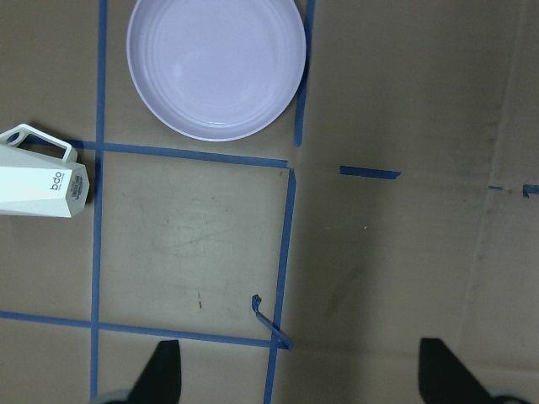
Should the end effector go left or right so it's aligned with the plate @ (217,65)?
left

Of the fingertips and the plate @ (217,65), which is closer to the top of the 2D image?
the plate @ (217,65)

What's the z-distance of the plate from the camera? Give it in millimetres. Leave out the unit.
453

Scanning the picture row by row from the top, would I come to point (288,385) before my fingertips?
no

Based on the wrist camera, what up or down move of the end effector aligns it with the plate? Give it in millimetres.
186 up

